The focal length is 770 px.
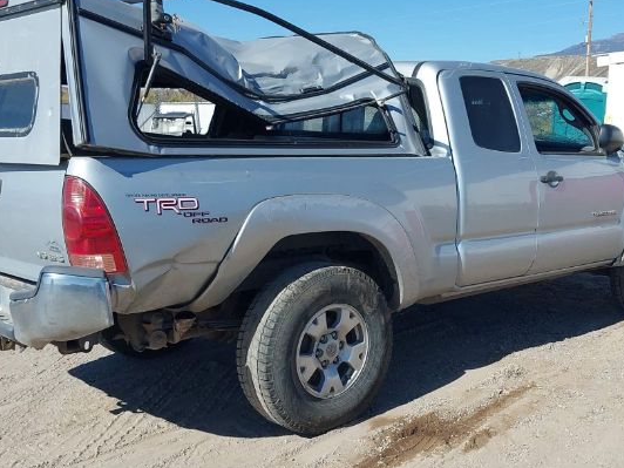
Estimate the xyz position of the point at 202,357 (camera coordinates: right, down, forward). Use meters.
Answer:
(-0.77, 0.86, 5.42)

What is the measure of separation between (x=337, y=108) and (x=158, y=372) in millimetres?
2142

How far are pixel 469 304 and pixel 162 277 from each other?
13.1 feet

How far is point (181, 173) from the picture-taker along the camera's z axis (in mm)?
3515

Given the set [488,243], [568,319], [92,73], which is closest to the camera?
[92,73]

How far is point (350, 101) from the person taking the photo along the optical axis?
4.61 m

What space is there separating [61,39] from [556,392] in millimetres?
3429

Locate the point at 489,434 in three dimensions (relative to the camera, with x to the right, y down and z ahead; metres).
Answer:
(0.96, 1.09, 4.10)

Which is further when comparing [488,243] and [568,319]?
[568,319]

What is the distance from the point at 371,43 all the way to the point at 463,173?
1.03 m

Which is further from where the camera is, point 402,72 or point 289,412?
point 402,72

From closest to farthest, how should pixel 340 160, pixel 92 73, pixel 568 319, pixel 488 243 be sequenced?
pixel 92 73 → pixel 340 160 → pixel 488 243 → pixel 568 319

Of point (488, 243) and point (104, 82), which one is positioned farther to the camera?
point (488, 243)

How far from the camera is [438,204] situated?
454 centimetres

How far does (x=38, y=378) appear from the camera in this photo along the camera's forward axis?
5127 millimetres

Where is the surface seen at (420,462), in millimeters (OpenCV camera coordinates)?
(543, 1144, 3797)

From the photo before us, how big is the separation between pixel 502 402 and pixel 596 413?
21.2 inches

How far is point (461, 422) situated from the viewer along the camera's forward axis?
4.27 metres

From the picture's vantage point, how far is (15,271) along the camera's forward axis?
382cm

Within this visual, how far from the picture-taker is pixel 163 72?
3794 millimetres

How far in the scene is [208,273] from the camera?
366cm

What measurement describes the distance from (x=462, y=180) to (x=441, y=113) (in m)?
0.45

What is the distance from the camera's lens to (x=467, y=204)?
470cm
